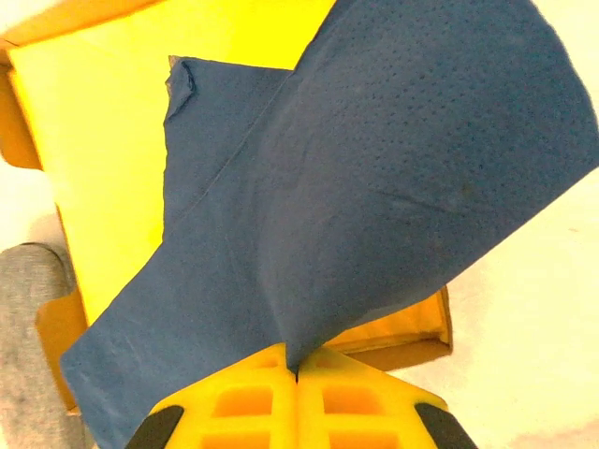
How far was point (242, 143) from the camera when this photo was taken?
16.5cm

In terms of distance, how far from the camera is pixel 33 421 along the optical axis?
0.769 feet

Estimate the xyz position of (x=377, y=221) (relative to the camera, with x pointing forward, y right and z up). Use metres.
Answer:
(0.069, 0.016, 0.001)

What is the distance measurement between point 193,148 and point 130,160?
0.161ft

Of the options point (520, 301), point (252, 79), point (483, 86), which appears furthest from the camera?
point (520, 301)

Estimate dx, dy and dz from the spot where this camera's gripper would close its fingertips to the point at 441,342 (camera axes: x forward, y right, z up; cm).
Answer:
(7.0, 6.5, -1.7)

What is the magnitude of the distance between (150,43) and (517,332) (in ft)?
0.83

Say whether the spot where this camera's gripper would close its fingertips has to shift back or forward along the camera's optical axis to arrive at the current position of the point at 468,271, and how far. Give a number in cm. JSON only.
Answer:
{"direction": "forward", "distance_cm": 10.8}

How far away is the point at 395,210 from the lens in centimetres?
6.7

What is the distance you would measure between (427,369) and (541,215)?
10.4cm

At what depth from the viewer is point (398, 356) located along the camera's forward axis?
163 millimetres

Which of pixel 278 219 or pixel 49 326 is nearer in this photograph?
pixel 278 219

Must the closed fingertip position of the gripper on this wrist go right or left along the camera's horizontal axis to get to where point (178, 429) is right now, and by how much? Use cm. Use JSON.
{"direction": "left", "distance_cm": 1.9}

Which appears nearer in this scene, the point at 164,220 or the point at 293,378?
the point at 293,378

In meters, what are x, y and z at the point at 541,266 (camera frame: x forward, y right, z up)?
(0.192, 0.130, -0.021)

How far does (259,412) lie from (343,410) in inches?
0.64

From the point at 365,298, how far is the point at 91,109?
0.662ft

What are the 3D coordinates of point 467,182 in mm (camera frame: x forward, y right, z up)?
(62, 29, 7)

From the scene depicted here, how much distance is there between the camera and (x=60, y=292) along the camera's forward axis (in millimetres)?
231

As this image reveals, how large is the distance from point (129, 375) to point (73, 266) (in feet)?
0.32

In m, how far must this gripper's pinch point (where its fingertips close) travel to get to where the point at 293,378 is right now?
0.02

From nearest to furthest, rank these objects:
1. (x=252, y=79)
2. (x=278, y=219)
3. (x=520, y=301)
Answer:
(x=278, y=219) < (x=252, y=79) < (x=520, y=301)

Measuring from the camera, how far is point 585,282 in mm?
188

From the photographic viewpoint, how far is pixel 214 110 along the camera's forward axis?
177 mm

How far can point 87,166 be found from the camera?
212 millimetres

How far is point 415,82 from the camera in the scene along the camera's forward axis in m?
0.07

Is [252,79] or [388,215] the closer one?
[388,215]
